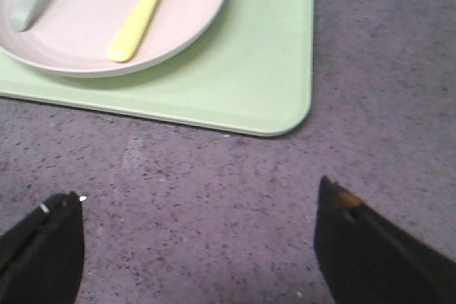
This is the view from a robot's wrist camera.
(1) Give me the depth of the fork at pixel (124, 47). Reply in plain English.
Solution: Roughly 35.6 cm.
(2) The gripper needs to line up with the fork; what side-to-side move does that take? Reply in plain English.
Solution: Roughly 5.9 cm to the left.
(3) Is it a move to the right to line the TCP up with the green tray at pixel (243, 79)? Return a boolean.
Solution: true
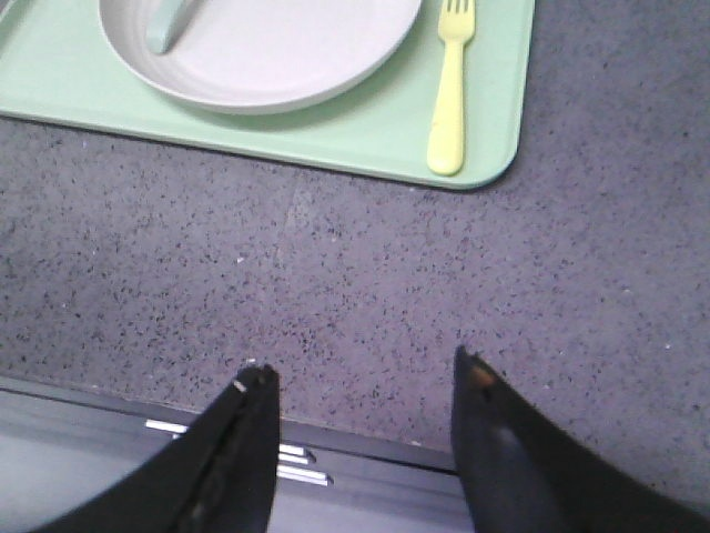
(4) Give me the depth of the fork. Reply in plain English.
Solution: Roughly 39.6 cm.
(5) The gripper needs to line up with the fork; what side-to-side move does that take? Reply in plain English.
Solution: Roughly 7.1 cm to the right.
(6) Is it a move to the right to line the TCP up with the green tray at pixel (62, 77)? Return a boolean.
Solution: false
